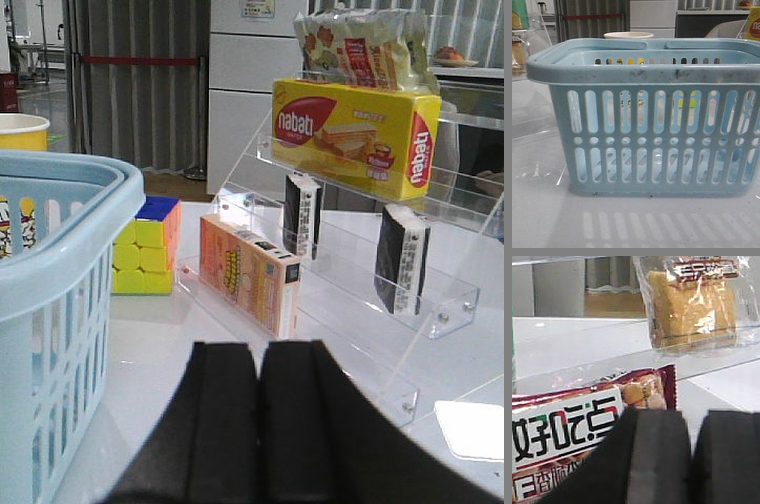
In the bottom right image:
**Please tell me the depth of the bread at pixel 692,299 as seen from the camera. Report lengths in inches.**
18.0in

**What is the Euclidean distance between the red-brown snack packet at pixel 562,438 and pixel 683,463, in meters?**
0.263m

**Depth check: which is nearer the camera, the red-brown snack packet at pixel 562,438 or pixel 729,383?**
the red-brown snack packet at pixel 562,438

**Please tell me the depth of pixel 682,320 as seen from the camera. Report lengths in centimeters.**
45.3cm

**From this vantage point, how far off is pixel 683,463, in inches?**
3.8in

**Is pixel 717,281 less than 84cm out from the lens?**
yes

